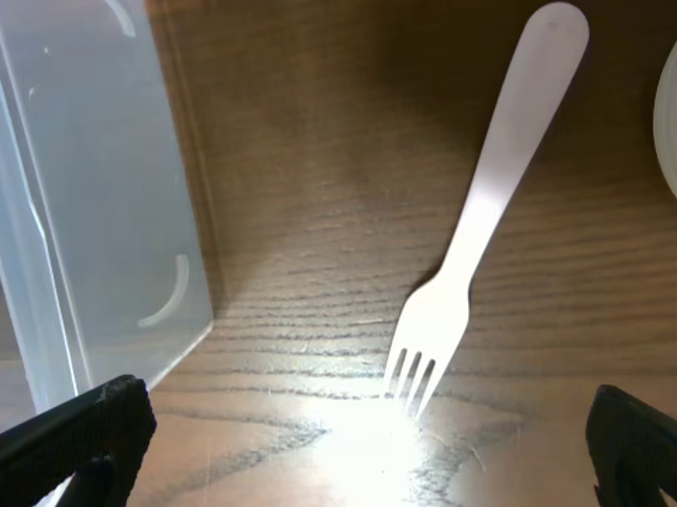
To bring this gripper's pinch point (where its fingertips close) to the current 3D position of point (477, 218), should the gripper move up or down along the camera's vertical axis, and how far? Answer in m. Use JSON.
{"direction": "up", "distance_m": 0.047}

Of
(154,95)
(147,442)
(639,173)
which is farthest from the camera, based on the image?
(154,95)

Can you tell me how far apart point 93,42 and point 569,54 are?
17.1cm

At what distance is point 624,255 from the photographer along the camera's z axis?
0.165 m

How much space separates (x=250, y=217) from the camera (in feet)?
0.626

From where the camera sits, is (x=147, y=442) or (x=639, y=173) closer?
(x=147, y=442)

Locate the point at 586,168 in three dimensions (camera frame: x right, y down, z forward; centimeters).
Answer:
(9.1, -3.1, 16.3)

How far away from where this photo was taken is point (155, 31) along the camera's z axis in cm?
18.5

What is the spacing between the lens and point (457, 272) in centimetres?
17.3

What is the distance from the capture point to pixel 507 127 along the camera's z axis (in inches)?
6.28

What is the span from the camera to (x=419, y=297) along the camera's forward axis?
0.586 feet

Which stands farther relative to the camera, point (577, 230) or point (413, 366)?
point (413, 366)

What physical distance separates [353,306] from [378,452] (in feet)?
0.219

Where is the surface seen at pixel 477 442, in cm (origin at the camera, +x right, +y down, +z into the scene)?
(5.9, 8.0, 18.9)

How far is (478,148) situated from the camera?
0.554 feet

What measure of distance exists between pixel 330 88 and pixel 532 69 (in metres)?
0.073

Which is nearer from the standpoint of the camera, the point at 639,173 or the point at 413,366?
the point at 639,173

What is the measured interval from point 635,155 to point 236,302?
0.166 m

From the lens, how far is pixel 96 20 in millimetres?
173

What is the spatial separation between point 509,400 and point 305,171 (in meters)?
0.125

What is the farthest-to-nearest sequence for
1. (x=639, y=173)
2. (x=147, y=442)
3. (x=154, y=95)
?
(x=154, y=95) → (x=639, y=173) → (x=147, y=442)

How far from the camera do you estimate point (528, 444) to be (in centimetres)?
18.5

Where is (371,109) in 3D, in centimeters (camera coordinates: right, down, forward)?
(1.3, -5.5, 17.4)

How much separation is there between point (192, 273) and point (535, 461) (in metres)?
0.163

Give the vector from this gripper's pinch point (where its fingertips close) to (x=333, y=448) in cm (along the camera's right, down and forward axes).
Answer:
(-0.7, 5.2, 10.7)

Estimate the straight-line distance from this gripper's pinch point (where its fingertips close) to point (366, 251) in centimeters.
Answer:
9.6

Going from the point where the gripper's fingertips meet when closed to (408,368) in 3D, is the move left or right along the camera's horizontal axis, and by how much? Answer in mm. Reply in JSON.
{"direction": "right", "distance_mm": 24}
